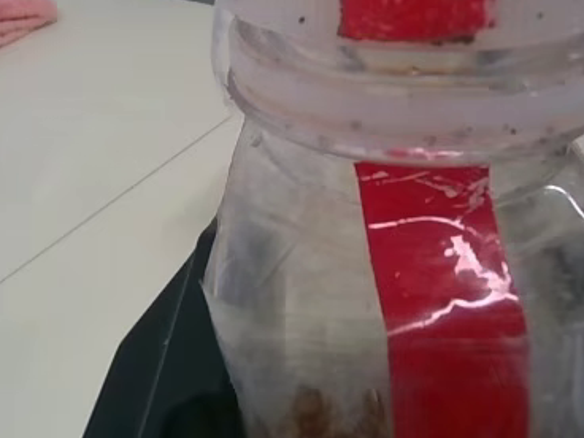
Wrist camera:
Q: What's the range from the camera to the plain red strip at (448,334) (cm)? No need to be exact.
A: 6 centimetres
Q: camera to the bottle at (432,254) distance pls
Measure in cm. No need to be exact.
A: 6 centimetres
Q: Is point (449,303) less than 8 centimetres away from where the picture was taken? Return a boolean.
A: true
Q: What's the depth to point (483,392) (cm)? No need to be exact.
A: 6 centimetres
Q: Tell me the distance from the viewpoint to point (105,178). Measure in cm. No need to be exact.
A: 41 centimetres
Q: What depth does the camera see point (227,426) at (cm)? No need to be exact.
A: 6 centimetres
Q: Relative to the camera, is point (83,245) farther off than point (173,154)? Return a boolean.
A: false
